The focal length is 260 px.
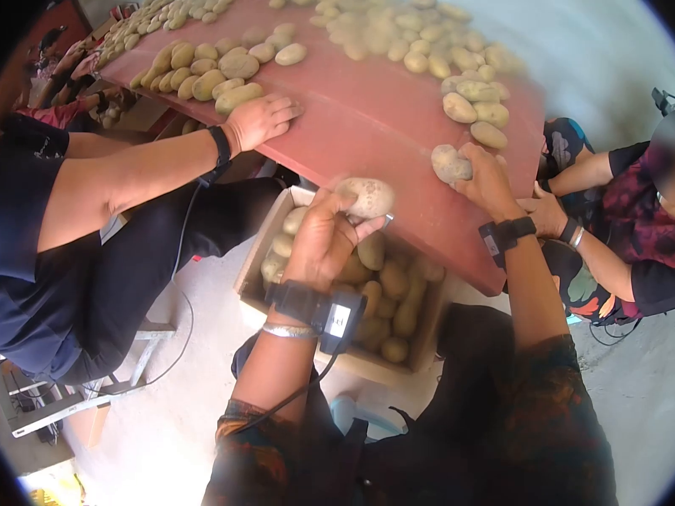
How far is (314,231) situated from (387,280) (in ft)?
1.052

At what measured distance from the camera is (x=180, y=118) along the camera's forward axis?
2.142ft

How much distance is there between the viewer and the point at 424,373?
0.553 metres

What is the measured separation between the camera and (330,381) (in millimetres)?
695

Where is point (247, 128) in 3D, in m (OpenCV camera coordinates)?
(-0.151, -0.208, 0.378)

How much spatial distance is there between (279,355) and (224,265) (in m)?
0.627

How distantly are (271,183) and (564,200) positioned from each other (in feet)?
2.988

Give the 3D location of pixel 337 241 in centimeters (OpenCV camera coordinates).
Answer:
(0.0, -1.3, 29.7)

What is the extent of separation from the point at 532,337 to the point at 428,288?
1.100ft

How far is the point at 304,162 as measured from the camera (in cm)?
40.9

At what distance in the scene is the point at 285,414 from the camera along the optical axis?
0.234 m

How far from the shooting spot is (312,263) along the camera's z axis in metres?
0.268

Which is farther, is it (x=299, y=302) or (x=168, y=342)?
(x=168, y=342)

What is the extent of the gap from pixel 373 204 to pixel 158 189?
282mm

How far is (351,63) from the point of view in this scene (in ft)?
1.577

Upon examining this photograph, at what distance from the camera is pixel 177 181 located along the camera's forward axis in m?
0.305

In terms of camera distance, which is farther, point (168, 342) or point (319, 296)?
point (168, 342)

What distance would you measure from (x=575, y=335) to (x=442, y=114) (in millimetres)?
1066

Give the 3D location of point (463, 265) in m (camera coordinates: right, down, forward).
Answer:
(0.192, 0.017, 0.364)

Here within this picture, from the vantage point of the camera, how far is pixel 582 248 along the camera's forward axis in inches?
13.52
